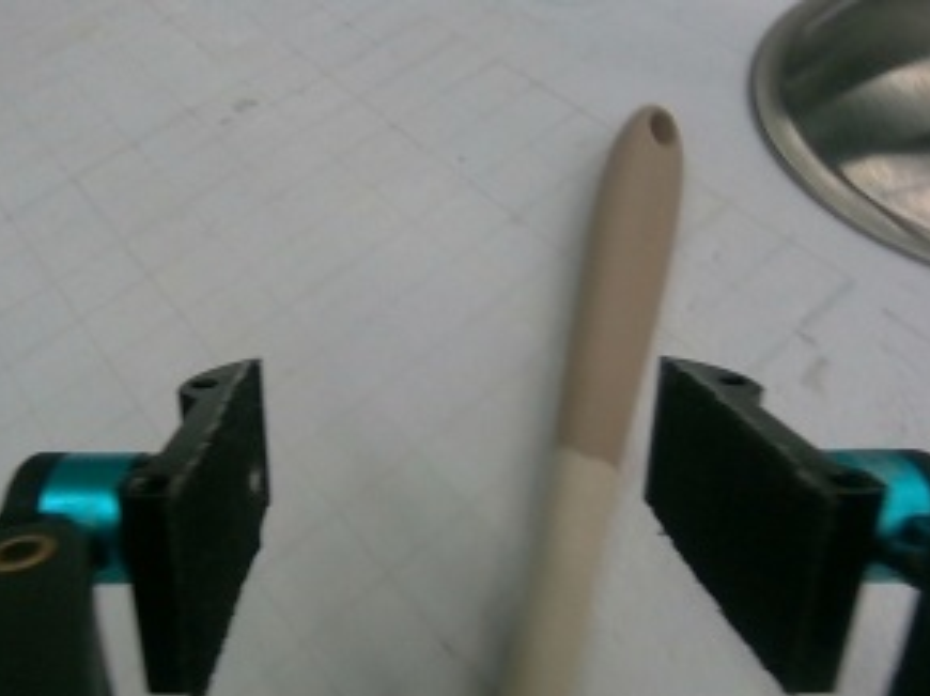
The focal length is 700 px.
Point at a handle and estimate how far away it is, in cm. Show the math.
Pixel: (610, 351)
Endpoints: (556, 434), (625, 448)
Size in pixels = sqrt((625 - 556)**2 + (448 - 434)**2) = 70 px
Real size ~ 1.7 cm
Distance = focal length * real size / size in pixels = 700 * 1.7 / 70 = 17.0 cm
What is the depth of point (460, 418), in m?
0.17
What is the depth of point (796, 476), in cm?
6.8
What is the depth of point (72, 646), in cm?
5.5
